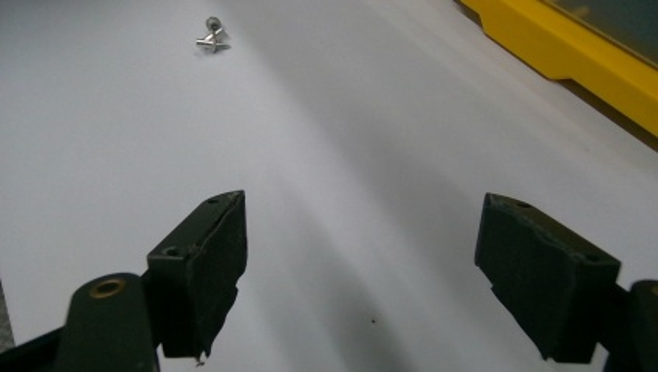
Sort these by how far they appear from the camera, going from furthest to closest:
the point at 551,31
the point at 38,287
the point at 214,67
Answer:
1. the point at 214,67
2. the point at 551,31
3. the point at 38,287

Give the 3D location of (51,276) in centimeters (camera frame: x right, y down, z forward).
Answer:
(-12.9, 4.2, 15.6)

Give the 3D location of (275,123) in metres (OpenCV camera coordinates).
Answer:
(-0.029, -0.035, 0.186)

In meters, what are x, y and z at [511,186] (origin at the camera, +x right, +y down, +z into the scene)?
(0.088, 0.000, 0.161)

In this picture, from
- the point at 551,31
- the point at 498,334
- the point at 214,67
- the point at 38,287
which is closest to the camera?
the point at 498,334

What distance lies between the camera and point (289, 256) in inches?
5.94

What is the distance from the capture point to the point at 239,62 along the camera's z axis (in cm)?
21.0

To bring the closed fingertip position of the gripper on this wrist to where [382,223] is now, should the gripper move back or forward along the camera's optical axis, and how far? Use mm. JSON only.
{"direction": "forward", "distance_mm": 42}

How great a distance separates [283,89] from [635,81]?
0.176 m

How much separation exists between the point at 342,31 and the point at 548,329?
0.197 meters

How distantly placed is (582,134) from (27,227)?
0.287 meters

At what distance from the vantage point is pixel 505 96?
18.5cm

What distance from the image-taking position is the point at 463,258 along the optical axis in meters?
0.146

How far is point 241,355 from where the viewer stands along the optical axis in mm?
134

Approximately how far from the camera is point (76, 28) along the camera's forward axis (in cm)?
24.2

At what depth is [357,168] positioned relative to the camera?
169 millimetres

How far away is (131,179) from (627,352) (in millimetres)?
199

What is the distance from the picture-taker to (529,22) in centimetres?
18.2

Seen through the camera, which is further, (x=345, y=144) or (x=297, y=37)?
(x=297, y=37)

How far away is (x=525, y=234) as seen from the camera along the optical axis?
80mm

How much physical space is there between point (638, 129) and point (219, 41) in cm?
24.6

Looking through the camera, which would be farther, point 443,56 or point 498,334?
point 443,56

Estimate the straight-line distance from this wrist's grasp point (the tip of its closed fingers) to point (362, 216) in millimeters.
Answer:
46

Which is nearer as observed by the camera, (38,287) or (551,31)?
(38,287)

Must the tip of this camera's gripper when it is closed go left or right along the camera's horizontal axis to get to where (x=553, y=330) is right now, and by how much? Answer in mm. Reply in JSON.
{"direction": "right", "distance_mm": 39}

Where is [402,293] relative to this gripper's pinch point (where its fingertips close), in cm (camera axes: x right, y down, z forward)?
(2.2, 3.8, 2.8)
